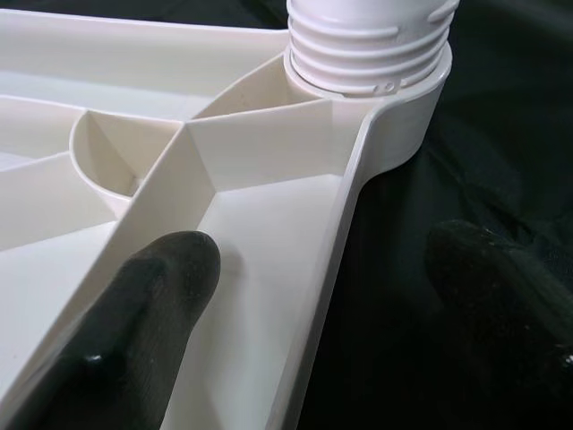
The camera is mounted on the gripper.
how about pixel (x=303, y=150), is it farther than 30 centimeters from the camera
Answer yes or no.
No
So how far away from us is pixel (x=298, y=90) in this picture? No need to be exact.
13 centimeters.
How far away from the viewer does pixel (x=122, y=140) sit? No need to be exact.
Depth: 15 centimeters.
Pixel (x=504, y=359) — depth? No need to be exact.
Depth: 7 centimeters.
Please determine whether pixel (x=304, y=133) is closer to the camera than pixel (x=479, y=133). Answer yes or no.
Yes
What's the distance from my viewpoint to pixel (x=206, y=117)? No need to be exact.
It's about 14 centimeters away.
Could you tell me how far apart pixel (x=304, y=133) and pixel (x=504, y=359) really are? No need to be exact.
9 centimeters or so.
